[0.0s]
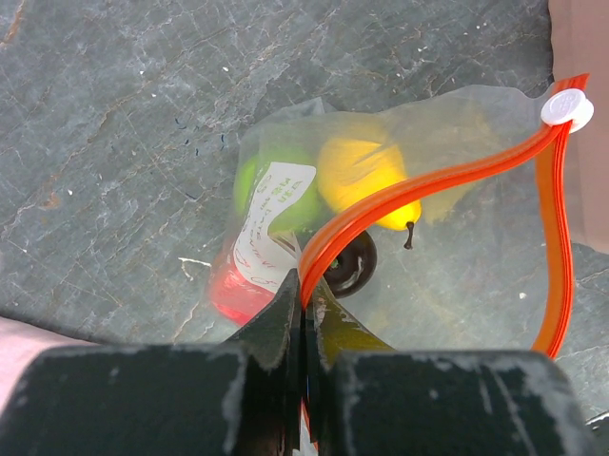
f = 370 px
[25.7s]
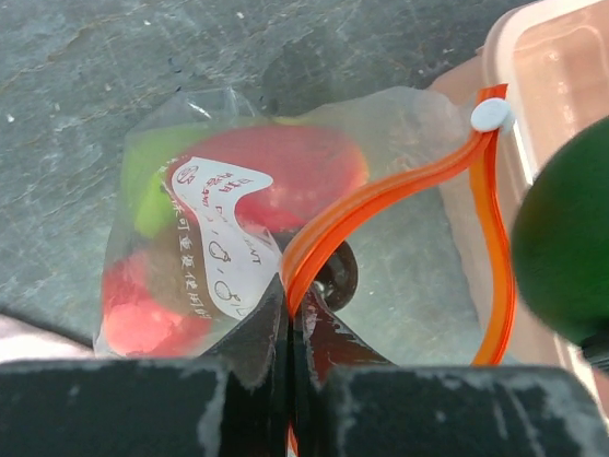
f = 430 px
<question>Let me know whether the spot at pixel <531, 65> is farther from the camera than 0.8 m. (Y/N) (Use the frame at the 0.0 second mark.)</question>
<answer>N</answer>
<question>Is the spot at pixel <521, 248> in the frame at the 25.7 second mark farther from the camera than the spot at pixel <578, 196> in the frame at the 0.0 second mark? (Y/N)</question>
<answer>N</answer>
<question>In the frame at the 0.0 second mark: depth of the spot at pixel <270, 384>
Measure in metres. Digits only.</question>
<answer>0.04</answer>
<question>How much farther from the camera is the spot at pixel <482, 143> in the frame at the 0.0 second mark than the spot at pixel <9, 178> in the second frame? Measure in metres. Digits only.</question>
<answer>0.05</answer>
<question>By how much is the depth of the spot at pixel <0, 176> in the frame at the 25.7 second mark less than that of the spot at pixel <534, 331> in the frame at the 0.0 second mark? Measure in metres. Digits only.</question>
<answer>0.06</answer>
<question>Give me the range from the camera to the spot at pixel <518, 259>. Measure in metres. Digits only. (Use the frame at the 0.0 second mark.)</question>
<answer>0.37</answer>
